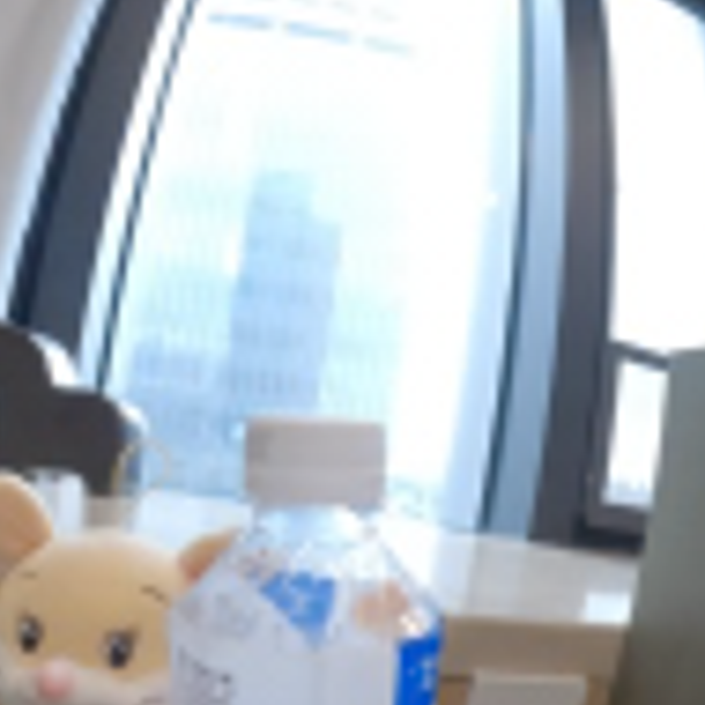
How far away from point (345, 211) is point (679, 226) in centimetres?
71.6

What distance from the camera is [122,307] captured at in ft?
3.137

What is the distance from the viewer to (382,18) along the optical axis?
1.117m

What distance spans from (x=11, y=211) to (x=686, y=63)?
1.489m

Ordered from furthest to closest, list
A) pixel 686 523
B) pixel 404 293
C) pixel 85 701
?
1. pixel 404 293
2. pixel 686 523
3. pixel 85 701

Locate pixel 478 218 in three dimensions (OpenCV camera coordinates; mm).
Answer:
(222, -241, 1117)

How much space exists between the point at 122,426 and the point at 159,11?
827mm

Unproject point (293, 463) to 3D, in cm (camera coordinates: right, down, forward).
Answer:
(-1.0, 1.8, 10.5)

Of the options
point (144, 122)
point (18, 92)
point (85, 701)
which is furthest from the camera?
point (144, 122)

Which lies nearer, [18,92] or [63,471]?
[63,471]

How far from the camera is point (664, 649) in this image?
353mm

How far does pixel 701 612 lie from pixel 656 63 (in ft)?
4.532

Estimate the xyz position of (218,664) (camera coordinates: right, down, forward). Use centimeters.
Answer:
(-2.0, 4.7, 8.8)

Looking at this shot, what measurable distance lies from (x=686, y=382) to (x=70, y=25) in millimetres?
854

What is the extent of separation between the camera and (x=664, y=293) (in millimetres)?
1185

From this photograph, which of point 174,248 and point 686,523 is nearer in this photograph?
point 686,523

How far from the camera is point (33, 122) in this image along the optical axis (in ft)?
2.390

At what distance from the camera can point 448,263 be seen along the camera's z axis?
3.578 feet

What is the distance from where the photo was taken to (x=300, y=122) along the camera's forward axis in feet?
3.455

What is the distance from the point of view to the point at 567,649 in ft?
1.289

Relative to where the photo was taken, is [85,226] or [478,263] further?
[478,263]

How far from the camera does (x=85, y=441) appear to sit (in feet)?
1.322

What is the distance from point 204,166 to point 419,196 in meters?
0.358
